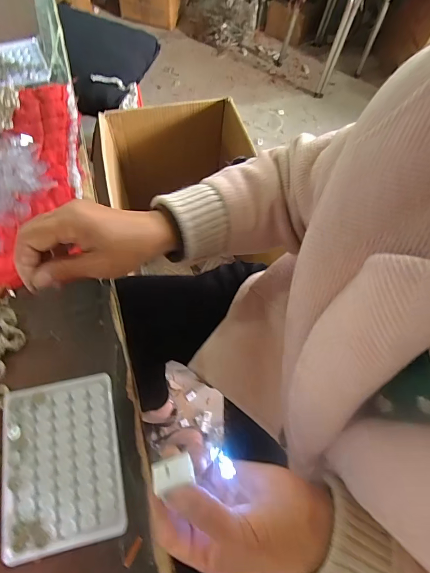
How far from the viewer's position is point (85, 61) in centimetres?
109.9

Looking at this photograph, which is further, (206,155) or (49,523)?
(206,155)

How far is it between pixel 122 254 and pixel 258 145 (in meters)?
1.32

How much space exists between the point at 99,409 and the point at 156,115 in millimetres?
728

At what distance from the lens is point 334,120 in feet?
5.24

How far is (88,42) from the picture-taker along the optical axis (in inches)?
40.39

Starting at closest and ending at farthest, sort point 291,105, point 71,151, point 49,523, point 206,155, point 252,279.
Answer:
point 49,523
point 71,151
point 252,279
point 206,155
point 291,105

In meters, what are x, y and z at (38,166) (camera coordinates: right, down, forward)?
(-0.224, -0.153, 0.429)

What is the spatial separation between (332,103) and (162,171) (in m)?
1.14

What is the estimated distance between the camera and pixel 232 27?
1.69m

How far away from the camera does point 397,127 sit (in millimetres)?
200

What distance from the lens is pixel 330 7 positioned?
1636 mm

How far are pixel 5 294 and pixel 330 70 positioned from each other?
1.83m

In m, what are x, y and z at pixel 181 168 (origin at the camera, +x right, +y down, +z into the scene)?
(-0.098, -0.339, 0.972)

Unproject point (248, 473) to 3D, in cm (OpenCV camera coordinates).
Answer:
(2.6, 14.6, 26.4)

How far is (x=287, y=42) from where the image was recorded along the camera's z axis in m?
1.69

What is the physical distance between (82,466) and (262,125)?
1.55 meters

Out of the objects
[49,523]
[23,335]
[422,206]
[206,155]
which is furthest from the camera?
[206,155]

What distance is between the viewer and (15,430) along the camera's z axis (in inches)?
11.80

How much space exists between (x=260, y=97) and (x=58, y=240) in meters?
1.61

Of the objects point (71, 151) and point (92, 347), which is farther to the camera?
point (71, 151)

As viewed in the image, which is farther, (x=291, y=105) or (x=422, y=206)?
(x=291, y=105)

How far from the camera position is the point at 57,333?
35.6 centimetres
